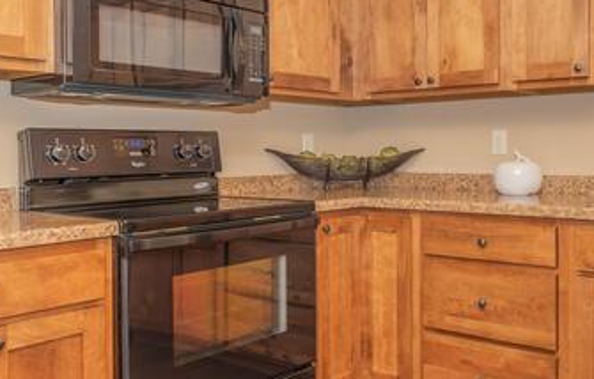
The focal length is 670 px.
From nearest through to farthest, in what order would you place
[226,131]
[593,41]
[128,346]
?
[128,346] → [593,41] → [226,131]

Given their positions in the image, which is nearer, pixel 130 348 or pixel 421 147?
pixel 130 348

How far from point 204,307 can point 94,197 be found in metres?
0.62

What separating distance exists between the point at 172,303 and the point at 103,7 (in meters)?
0.96

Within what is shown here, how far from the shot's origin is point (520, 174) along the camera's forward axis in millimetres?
2640

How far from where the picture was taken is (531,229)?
7.41 feet

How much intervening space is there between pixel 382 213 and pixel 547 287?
2.49ft

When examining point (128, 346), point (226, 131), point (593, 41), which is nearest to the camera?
point (128, 346)

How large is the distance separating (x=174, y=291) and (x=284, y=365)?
58 centimetres

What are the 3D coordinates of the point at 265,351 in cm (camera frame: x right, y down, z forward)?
(-10, 56, 239)

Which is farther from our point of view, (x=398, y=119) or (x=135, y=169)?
(x=398, y=119)

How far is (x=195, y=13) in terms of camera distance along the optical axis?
2.50 m

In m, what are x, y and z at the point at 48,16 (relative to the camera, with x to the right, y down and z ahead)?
(-0.75, -0.53, 2.22)

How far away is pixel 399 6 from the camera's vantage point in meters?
3.01

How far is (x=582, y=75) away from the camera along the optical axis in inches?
95.4

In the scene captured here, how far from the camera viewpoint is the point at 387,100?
316cm

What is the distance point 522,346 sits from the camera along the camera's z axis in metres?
2.31

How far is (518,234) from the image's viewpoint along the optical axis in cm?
229

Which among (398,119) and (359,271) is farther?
(398,119)

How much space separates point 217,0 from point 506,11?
113 centimetres

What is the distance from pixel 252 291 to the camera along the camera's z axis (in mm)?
2346

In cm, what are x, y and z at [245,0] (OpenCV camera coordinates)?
(-19, -73, 266)

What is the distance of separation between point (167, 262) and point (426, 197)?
1.14m
